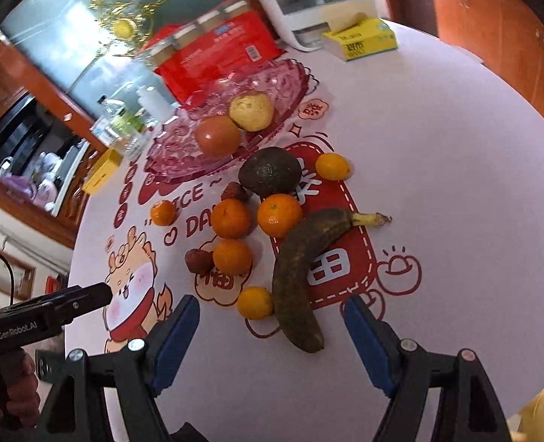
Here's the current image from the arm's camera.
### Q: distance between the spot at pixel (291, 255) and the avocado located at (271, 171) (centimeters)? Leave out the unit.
8.8

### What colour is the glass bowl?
Pink

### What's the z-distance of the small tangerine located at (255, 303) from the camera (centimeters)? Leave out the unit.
19.2

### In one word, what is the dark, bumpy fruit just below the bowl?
Avocado

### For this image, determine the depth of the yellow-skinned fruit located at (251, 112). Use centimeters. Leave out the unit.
29.7

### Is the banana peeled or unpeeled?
The banana is unpeeled.

